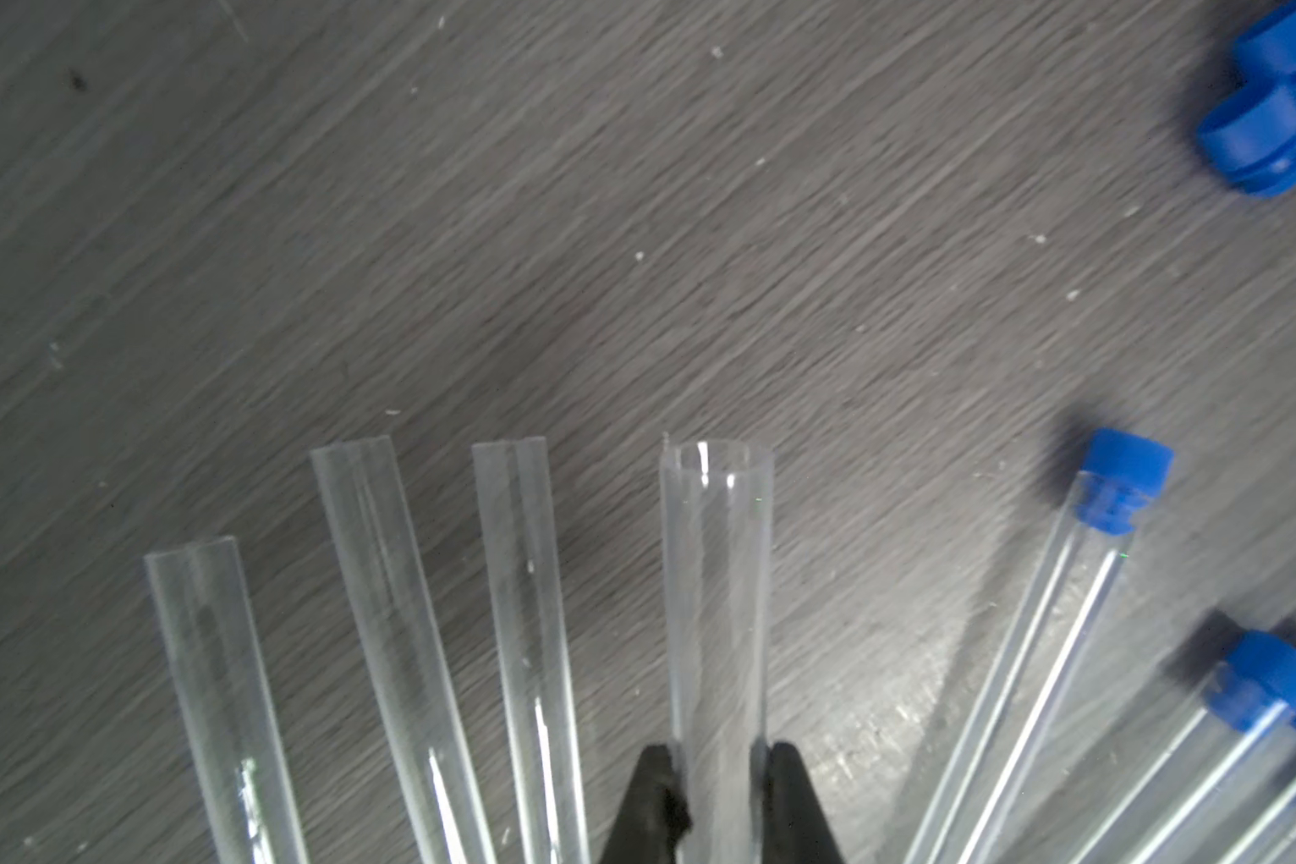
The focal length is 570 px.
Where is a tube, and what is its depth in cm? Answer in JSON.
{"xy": [200, 591], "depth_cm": 13.2}
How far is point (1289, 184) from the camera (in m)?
0.120
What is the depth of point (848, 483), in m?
0.134
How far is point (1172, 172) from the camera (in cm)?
12.9
